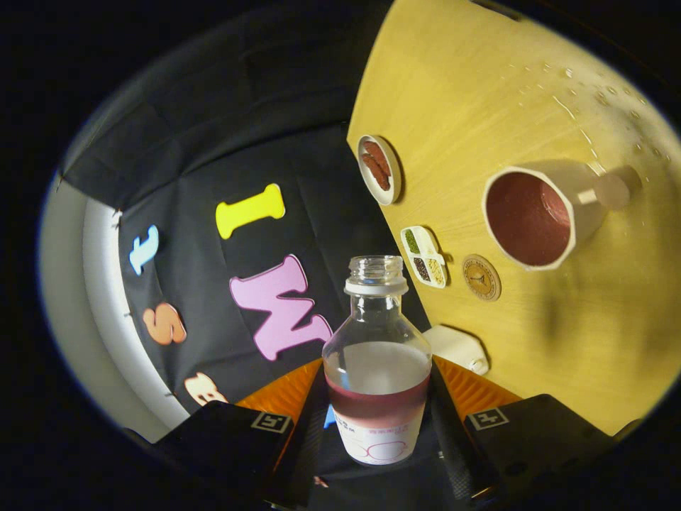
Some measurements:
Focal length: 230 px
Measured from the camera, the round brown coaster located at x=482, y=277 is 14 inches away.
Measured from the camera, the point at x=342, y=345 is 4 inches away.
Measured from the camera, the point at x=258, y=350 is 28 inches away.
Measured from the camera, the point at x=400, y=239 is 26 inches away.
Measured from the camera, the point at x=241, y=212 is 32 inches away.
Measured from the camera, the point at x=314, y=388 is 4 inches away.
